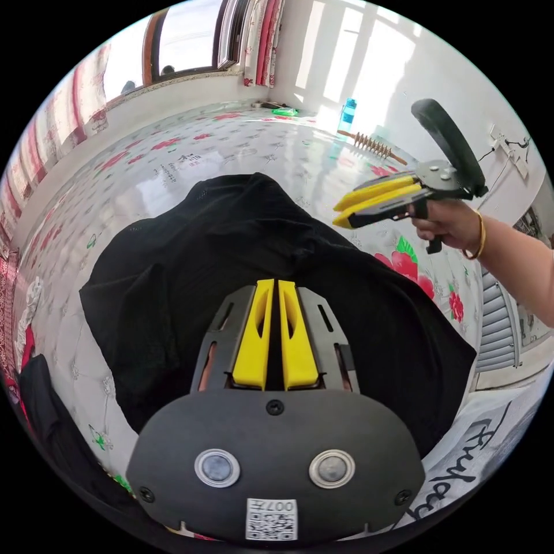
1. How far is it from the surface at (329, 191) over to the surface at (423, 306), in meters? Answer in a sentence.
The Euclidean distance from the surface at (329, 191) to the surface at (423, 306) measures 0.356 m.
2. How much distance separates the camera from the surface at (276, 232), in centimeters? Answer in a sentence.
From the viewpoint of this photo, the surface at (276, 232) is 28.0 cm away.
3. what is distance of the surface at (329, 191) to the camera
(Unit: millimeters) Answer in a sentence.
The distance between the lens and the surface at (329, 191) is 382 mm.
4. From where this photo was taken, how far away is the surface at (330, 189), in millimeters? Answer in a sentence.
The surface at (330, 189) is at a depth of 387 mm.
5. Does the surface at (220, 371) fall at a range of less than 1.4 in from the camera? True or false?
False.
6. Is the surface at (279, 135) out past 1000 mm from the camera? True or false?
False.
